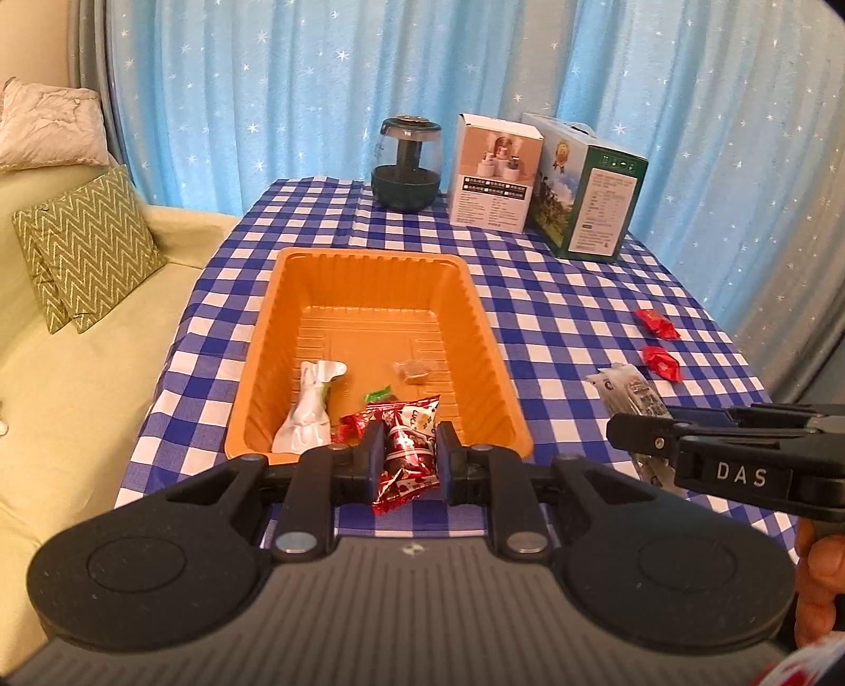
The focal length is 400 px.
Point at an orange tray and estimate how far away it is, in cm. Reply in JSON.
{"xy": [368, 311], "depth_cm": 46.2}
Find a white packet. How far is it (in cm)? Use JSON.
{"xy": [306, 429], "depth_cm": 29.7}
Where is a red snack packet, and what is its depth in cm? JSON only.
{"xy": [655, 322], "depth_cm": 47.6}
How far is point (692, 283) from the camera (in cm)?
91.6
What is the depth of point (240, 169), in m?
1.011
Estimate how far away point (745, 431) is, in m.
0.112
